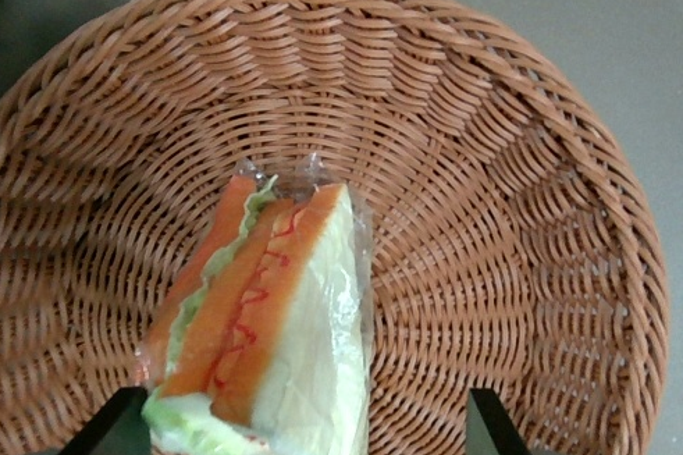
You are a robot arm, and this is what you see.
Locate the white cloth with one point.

Not in the image

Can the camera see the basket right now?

Yes

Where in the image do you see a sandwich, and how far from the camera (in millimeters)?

(281, 331), 152 mm

